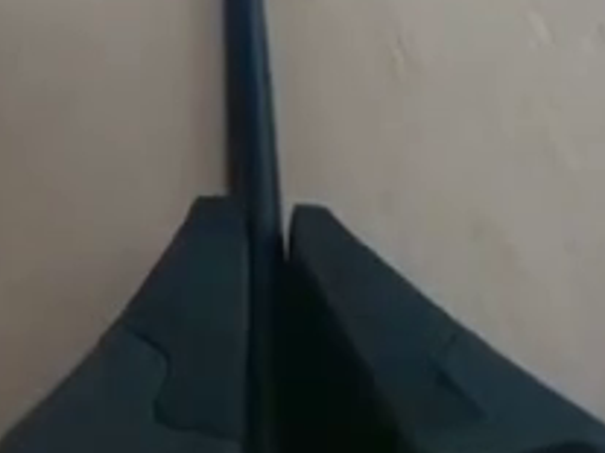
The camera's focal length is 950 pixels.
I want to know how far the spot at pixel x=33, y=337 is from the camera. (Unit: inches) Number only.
3.6
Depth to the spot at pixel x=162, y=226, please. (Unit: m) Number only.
0.101
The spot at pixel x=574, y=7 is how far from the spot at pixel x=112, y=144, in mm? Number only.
68
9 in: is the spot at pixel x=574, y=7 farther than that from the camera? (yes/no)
No
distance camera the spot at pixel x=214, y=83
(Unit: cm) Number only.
11.3
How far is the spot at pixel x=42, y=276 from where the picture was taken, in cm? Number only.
9.6
